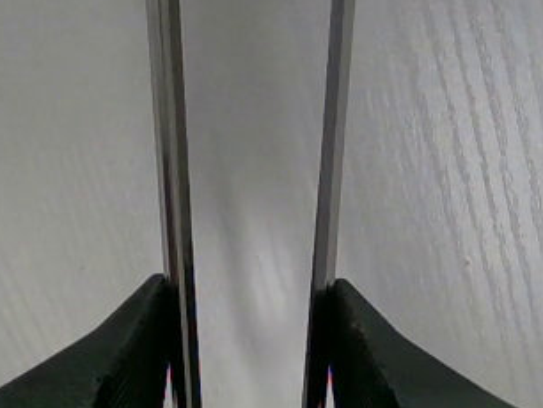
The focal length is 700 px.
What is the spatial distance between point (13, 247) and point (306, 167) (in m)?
0.089

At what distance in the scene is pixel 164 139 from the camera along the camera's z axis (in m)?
0.191

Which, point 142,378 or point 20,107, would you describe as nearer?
point 142,378

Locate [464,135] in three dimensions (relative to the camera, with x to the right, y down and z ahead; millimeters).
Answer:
(52, -18, 188)

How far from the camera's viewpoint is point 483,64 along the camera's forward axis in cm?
18.2

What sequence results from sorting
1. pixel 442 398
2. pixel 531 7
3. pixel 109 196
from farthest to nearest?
pixel 109 196, pixel 531 7, pixel 442 398

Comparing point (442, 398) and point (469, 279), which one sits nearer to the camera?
point (442, 398)

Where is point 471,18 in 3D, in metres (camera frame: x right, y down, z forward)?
(0.051, -0.047, 0.178)

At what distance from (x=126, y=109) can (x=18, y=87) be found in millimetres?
30

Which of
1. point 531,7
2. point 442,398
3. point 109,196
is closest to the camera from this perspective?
point 442,398

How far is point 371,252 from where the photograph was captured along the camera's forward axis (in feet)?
0.653

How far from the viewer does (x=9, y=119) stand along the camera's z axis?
0.627 ft

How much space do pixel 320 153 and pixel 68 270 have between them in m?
0.082

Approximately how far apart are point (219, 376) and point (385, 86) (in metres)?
0.102

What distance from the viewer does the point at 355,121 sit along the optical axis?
0.187 meters

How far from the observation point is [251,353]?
8.34 inches

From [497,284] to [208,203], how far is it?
87mm

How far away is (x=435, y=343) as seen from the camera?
0.208 m

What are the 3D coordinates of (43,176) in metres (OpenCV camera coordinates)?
(-0.065, -0.008, 0.196)

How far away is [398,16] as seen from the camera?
178mm

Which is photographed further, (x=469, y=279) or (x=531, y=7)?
(x=469, y=279)

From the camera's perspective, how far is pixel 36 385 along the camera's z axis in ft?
0.295

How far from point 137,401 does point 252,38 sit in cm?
11.8
